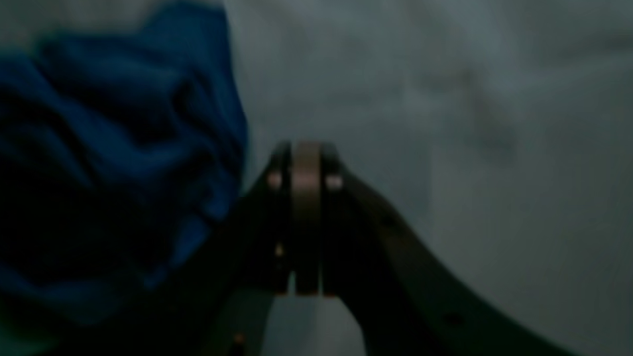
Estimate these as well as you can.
Prompt: Estimate depth: the surface at (x=523, y=111).
1) 5.6 cm 2) 10.4 cm 3) 19.5 cm
Response: 3)

Prompt: Compute the depth of the surface at (x=343, y=16) in camera coordinates.
1) 36.7 cm 2) 23.0 cm
Response: 2)

Prompt: Find the depth of the surface at (x=427, y=227).
1) 32.5 cm 2) 11.9 cm 3) 7.2 cm 4) 19.6 cm
Response: 4)

